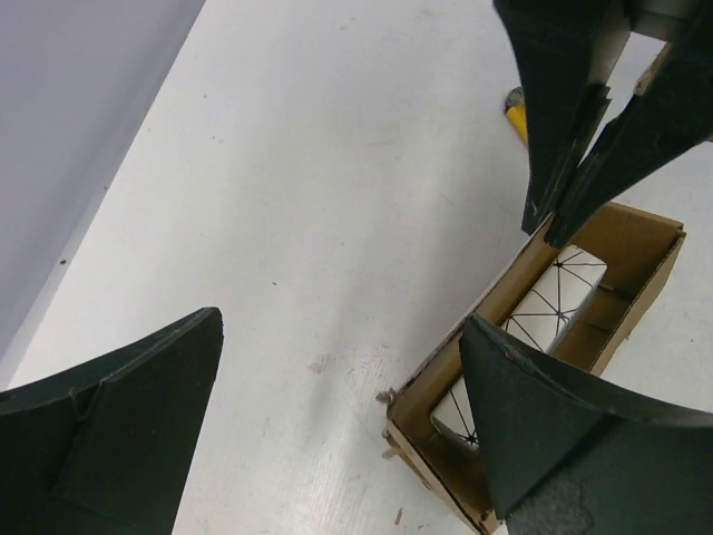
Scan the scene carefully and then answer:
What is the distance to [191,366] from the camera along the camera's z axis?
12.2 centimetres

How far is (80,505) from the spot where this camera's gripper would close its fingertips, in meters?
0.089

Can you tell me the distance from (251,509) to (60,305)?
25.3cm

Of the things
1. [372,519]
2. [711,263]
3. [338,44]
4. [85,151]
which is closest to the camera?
[372,519]

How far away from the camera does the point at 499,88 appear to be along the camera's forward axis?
430mm

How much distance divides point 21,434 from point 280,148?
1.306 ft

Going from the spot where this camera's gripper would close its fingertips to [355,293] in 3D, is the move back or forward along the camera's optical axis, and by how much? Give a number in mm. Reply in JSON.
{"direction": "forward", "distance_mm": 232}

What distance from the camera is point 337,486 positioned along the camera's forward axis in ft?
1.106

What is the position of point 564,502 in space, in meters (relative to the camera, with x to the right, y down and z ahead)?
(0.036, 0.039, 0.074)

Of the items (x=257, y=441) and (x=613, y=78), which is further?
(x=613, y=78)

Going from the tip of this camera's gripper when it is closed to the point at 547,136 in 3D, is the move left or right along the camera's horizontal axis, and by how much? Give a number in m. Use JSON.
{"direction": "right", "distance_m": 0.061}

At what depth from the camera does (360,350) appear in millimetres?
367

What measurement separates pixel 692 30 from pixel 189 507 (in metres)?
0.397

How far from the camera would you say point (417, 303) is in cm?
37.4

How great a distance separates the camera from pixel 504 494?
4.12 inches

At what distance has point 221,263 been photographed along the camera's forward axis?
40.0 cm

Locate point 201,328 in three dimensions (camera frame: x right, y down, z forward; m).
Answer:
(-0.045, 0.016, 0.130)

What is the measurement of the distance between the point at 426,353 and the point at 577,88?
0.912 ft

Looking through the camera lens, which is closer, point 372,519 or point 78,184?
point 372,519

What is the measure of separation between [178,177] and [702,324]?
1.577ft

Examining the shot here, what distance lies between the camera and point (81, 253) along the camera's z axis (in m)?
0.415

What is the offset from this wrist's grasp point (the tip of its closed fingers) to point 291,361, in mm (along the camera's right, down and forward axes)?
(-48, 58, 219)

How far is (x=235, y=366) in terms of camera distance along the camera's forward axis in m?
0.371

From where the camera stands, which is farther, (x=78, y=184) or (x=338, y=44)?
(x=338, y=44)

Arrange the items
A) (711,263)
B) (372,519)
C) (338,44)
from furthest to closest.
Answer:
(338,44) → (711,263) → (372,519)

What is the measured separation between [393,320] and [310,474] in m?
0.139

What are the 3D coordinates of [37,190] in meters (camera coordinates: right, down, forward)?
(-0.279, -0.073, 0.381)
